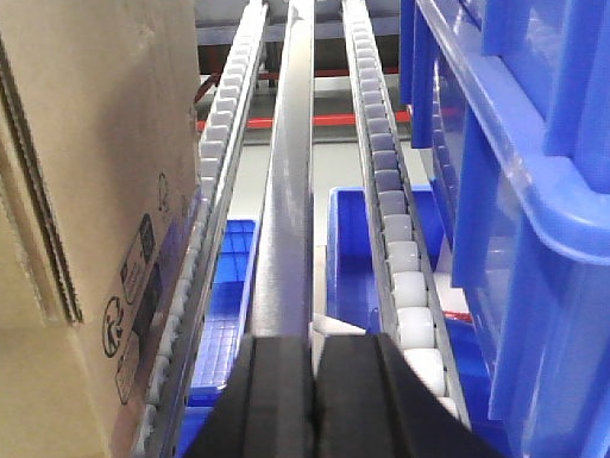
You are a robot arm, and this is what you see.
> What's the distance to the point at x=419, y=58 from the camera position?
555 mm
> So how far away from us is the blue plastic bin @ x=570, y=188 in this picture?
186 mm
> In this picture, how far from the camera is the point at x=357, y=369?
97 mm
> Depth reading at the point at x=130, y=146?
301 mm
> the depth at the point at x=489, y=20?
271 mm
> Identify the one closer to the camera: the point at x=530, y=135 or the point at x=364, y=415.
the point at x=364, y=415
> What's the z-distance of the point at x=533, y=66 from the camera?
235 mm
